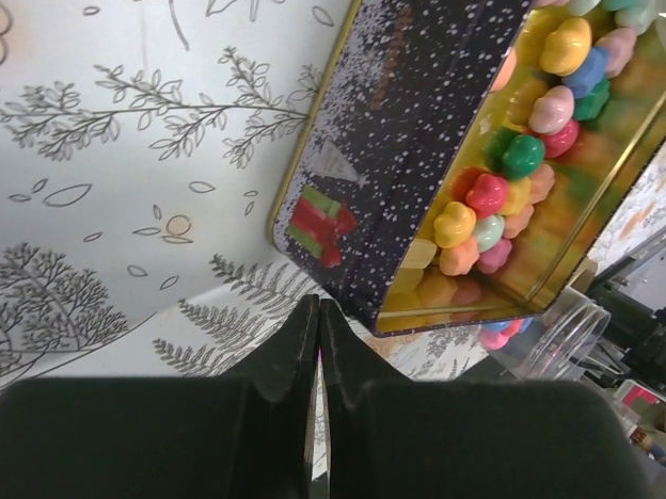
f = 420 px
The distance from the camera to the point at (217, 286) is 6 in.
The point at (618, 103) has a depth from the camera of 9 in.
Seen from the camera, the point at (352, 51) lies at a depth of 5 in.
